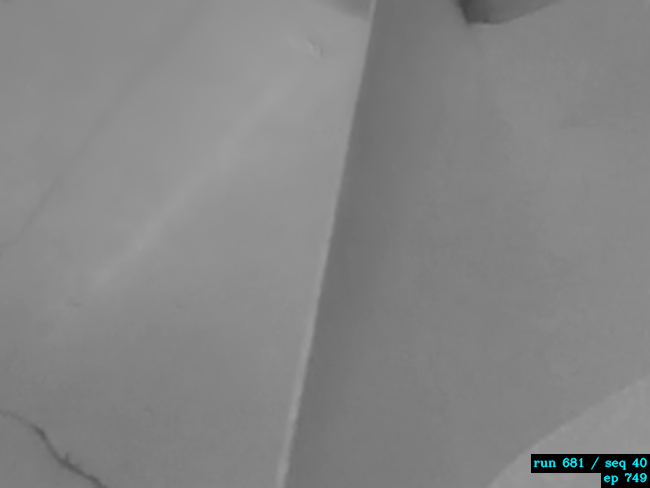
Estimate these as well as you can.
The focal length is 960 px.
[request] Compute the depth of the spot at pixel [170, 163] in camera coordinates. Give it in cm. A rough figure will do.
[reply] 12 cm
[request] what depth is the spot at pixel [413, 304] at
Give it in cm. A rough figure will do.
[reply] 11 cm
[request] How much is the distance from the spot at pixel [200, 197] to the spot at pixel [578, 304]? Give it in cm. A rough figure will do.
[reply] 5 cm
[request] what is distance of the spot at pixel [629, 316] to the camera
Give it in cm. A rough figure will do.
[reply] 10 cm
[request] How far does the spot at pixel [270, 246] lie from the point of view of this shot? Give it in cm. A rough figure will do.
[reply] 12 cm
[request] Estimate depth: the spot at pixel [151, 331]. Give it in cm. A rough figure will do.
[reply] 12 cm
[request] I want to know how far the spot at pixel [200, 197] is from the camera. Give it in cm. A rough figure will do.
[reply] 12 cm
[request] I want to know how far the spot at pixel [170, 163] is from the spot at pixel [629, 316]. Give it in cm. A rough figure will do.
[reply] 6 cm
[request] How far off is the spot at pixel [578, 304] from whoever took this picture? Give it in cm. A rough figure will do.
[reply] 11 cm
